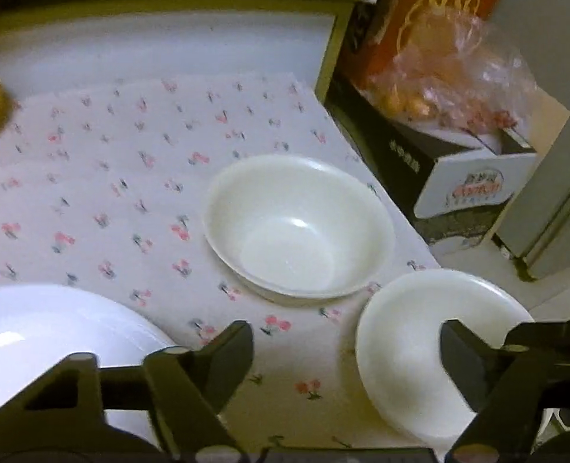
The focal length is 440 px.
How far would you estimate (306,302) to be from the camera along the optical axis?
260 millimetres

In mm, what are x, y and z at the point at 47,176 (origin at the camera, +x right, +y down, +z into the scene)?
(-180, -40, 292)

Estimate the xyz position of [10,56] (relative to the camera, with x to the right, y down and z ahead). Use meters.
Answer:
(-0.269, -0.162, 0.334)

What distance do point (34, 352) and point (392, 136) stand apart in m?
0.535

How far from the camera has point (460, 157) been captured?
22.20 inches

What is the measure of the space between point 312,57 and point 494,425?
0.490 metres

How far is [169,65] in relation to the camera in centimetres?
42.1

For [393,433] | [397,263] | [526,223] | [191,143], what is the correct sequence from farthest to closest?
[526,223] → [191,143] → [397,263] → [393,433]

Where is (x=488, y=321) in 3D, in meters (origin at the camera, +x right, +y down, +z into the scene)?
(0.119, 0.054, 0.234)

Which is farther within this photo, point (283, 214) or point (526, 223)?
point (526, 223)

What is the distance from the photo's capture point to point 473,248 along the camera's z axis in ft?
2.577

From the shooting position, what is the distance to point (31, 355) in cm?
18.1

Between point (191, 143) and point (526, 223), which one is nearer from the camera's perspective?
point (191, 143)

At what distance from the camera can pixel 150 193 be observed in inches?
11.81

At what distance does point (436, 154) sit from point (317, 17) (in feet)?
0.790

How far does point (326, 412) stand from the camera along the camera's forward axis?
8.41 inches

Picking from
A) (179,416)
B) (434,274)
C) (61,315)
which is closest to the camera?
(179,416)

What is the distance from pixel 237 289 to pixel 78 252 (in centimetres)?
10.5

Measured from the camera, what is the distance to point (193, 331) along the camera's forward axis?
0.234 m

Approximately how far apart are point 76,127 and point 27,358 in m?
0.220

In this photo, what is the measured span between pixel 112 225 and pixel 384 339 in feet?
0.606

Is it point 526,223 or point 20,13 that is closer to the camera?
point 20,13

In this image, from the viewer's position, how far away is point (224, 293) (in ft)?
0.839
